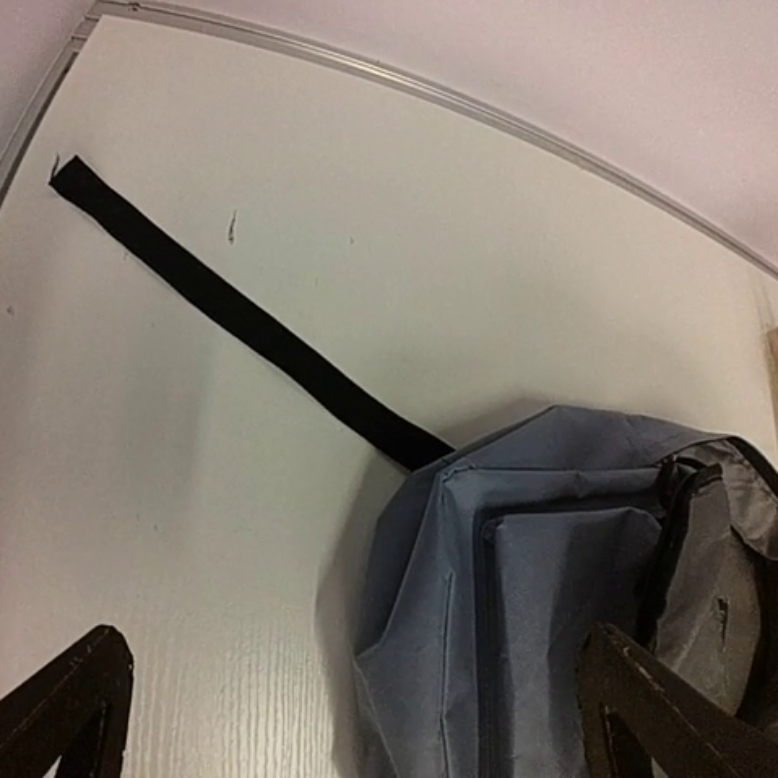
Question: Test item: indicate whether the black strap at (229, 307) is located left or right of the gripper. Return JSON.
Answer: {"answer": "left"}

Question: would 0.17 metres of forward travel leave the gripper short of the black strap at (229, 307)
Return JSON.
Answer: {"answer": true}

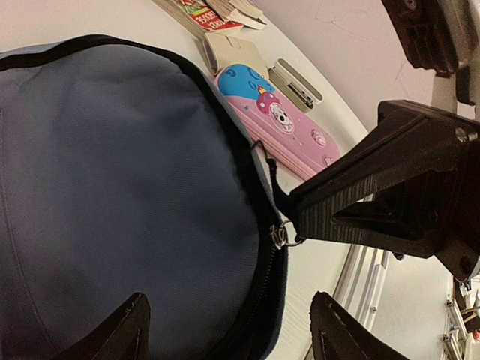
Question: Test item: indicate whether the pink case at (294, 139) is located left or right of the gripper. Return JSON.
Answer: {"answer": "right"}

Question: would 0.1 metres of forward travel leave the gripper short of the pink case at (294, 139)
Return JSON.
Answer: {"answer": true}

